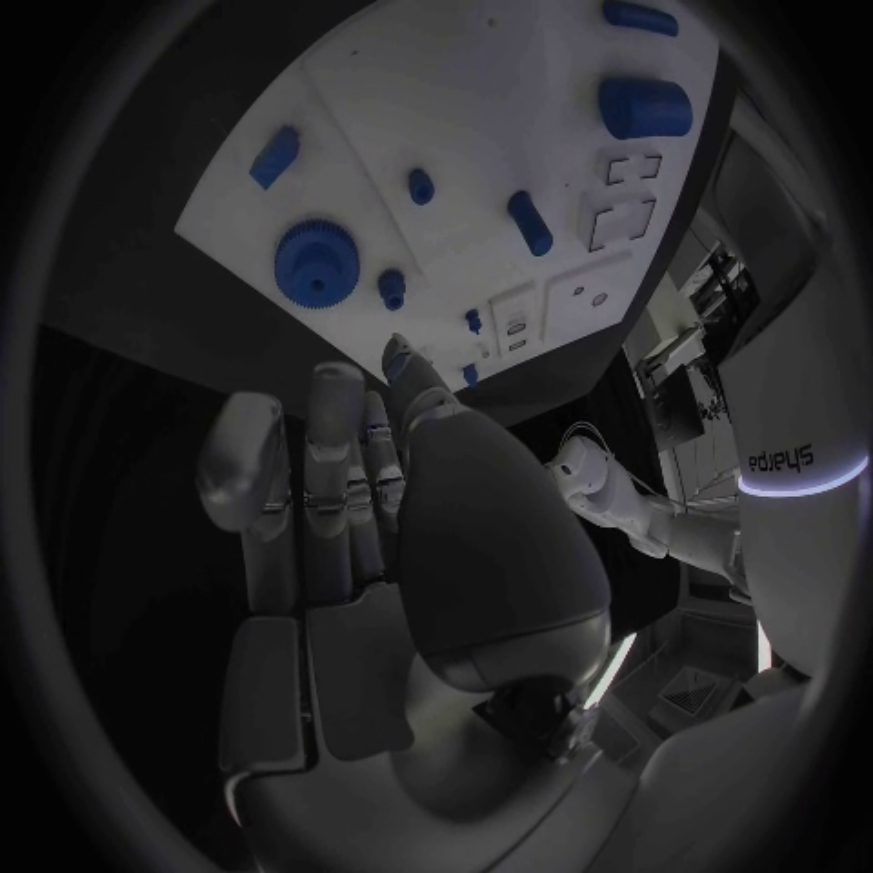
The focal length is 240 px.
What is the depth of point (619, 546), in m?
1.060
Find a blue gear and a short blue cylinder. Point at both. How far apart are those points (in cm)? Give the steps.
Blue gear: at (317, 262), depth: about 13.3 cm
Short blue cylinder: at (522, 210), depth: about 12.5 cm
Offset in the image plane: about 13.6 cm
Depth offset = 13.3 - 12.5 = 0.8 cm
Straight-line distance = sqrt(offset in the image plane^2 + depth offset^2) = sqrt(13.6^2 + 0.8^2) = 13.6 cm
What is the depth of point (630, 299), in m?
0.265
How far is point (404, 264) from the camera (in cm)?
17.7
